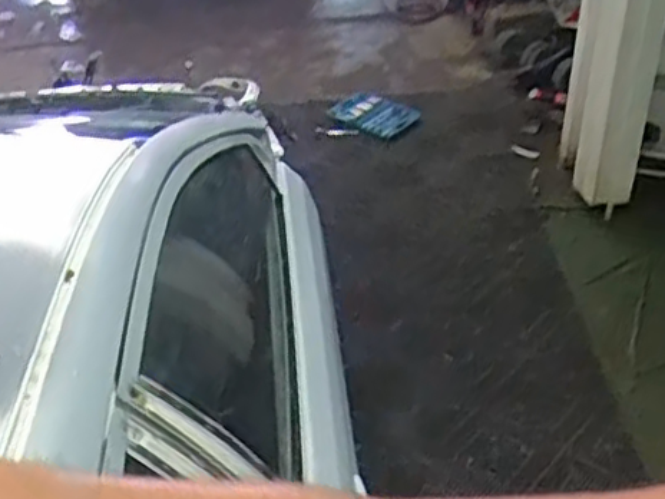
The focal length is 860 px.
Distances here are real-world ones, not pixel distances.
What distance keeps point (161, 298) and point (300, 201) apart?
0.468 m

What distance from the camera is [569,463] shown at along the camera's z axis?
1972 mm

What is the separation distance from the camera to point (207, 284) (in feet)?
6.989

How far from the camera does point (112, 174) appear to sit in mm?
1189

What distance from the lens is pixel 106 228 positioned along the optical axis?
3.600ft

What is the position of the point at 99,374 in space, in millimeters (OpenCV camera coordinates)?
(-245, 132, 900)

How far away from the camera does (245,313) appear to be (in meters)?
2.189

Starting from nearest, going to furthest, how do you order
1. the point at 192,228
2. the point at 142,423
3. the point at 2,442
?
the point at 2,442
the point at 142,423
the point at 192,228

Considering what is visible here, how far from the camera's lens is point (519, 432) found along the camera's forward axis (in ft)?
8.179

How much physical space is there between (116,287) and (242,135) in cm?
80.9

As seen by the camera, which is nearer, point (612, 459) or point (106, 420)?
point (106, 420)

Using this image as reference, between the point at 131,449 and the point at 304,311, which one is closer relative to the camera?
the point at 131,449

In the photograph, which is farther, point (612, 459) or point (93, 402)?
point (612, 459)

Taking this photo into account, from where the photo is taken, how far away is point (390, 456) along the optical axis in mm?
2243

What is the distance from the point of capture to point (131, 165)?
1.238 meters

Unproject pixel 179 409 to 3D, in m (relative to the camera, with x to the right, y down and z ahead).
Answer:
(-0.171, 0.179, 0.961)

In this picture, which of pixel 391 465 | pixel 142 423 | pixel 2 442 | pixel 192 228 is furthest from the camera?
pixel 391 465

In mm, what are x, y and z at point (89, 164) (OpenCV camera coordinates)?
(-356, -125, 1250)

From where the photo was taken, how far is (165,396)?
93.8 centimetres

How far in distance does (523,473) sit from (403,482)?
0.335m

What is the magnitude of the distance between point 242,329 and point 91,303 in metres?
1.238

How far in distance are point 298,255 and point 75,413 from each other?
1.071 m

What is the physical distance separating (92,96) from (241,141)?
679 millimetres
